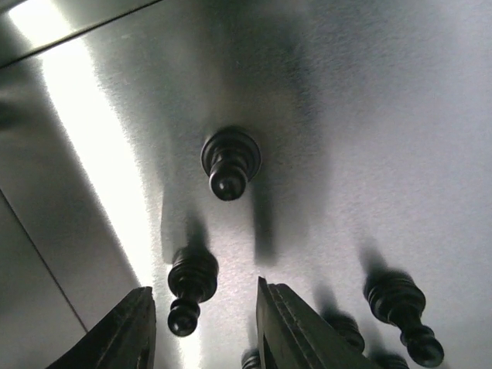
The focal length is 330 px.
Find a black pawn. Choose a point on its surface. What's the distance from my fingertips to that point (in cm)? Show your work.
Where the fingertips would meet: at (212, 304), depth ≈ 9.5 cm
Black pawn: at (193, 272), depth ≈ 10.4 cm
Forward = object depth - fingertip depth = 10.4 - 9.5 = 0.9 cm
Right of the fingertips ≈ -0.6 cm
Down from the fingertips ≈ -0.7 cm
Distance = √(forward² + right² + down²) = √(0.9² + (-0.6)² + (-0.7)²) = 1.3 cm
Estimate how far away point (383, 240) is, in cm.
10.0
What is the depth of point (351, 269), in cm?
10.5
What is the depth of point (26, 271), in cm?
11.5
